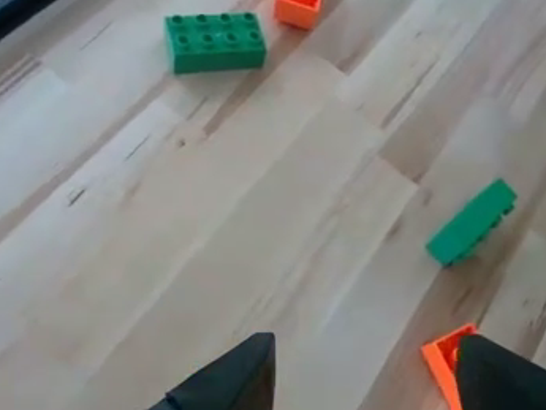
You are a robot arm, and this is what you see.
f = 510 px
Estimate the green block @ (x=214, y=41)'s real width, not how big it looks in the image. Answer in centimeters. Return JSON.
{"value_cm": 3.7}

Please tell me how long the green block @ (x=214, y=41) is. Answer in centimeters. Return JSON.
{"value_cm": 6.6}

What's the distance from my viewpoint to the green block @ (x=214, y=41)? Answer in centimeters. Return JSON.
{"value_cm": 34.6}

